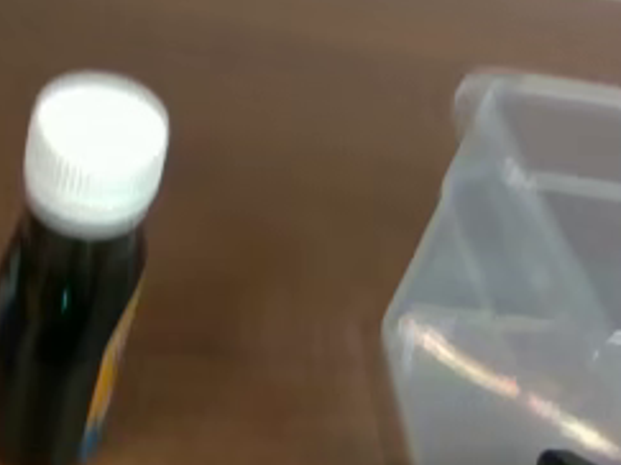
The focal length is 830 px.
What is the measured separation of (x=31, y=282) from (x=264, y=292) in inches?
5.33

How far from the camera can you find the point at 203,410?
262 millimetres

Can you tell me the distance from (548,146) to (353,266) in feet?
0.28

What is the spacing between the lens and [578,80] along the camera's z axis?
1.720 ft

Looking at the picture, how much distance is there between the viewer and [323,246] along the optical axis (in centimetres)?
34.0

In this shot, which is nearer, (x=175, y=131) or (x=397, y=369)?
(x=397, y=369)

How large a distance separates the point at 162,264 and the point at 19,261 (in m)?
0.12

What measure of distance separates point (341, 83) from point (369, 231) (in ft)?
0.38

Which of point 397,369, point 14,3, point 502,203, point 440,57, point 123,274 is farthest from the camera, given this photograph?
point 440,57

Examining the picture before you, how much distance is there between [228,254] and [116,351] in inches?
4.50

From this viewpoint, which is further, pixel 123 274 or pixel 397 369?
pixel 397 369

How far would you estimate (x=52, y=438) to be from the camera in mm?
213

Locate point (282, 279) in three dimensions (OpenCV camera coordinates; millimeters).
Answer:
(-12, 18, 318)

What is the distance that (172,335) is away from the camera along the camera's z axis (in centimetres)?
28.0

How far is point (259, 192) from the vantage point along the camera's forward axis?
35.2cm

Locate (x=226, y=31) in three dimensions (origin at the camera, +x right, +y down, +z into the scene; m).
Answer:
(-0.046, -0.108, 0.448)

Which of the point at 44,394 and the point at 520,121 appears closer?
the point at 44,394

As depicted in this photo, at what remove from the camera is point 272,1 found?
0.49 metres

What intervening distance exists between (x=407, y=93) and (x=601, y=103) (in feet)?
0.59

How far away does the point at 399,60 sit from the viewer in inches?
18.92

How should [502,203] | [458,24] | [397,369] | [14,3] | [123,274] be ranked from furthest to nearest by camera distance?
[458,24] → [14,3] → [397,369] → [502,203] → [123,274]

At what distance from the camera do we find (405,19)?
52.3cm

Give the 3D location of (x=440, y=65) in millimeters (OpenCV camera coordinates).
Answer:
(70, -94, 489)
